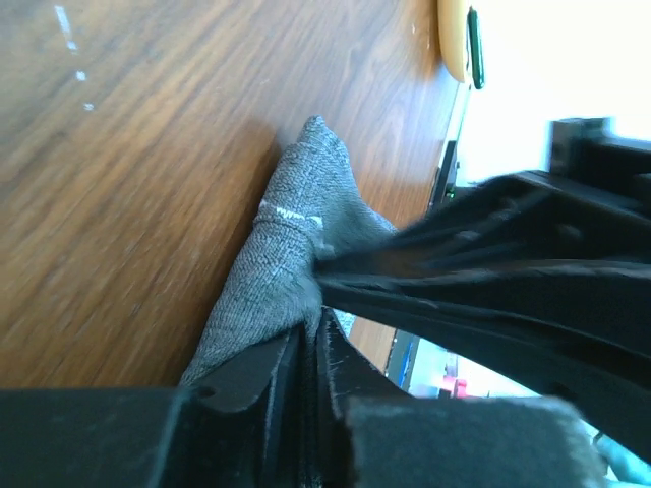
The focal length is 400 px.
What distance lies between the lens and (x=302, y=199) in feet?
0.419

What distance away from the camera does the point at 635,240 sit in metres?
0.098

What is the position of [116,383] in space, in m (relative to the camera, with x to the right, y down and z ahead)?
(-0.049, 0.031, 0.089)

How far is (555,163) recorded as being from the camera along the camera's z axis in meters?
0.136

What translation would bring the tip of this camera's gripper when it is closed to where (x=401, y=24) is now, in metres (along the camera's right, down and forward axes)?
(0.054, -0.172, 0.113)

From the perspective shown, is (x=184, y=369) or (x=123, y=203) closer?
(x=123, y=203)

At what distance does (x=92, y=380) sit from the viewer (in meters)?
0.083

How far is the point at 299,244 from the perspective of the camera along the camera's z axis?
0.124 meters

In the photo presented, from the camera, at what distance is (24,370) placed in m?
0.070

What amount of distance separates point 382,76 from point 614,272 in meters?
0.191

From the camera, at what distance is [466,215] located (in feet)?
0.465

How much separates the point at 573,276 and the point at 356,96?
0.484ft

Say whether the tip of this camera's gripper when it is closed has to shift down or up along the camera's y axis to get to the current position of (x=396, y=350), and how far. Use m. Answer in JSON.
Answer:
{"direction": "down", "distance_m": 0.074}

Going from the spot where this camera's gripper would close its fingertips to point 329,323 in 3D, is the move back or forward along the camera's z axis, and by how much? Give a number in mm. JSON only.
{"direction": "back", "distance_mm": 29}

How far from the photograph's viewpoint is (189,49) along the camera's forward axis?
0.314 ft

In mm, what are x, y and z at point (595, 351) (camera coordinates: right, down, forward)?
(64, 25, 95)

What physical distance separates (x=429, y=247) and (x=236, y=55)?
85mm

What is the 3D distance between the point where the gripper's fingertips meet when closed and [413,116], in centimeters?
23.8

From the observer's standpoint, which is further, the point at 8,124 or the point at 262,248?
the point at 262,248

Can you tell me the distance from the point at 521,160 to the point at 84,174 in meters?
0.813

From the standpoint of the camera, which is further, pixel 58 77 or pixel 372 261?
pixel 372 261

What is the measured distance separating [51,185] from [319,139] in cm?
8.5

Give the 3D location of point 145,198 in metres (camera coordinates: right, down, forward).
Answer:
(-0.042, -0.011, 0.090)

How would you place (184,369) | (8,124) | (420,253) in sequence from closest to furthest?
1. (8,124)
2. (184,369)
3. (420,253)

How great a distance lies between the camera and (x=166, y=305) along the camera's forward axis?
10.0 centimetres

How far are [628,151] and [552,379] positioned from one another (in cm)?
7.4

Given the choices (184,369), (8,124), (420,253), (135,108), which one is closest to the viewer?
(8,124)
